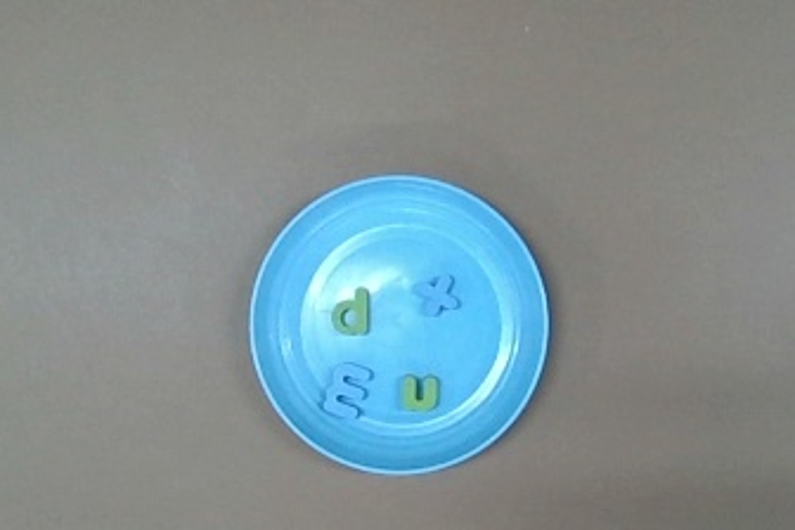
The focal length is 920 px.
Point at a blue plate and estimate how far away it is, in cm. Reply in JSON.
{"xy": [396, 233], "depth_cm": 63.1}
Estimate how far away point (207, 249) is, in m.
0.637
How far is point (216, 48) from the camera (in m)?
0.631
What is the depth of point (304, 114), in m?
0.634
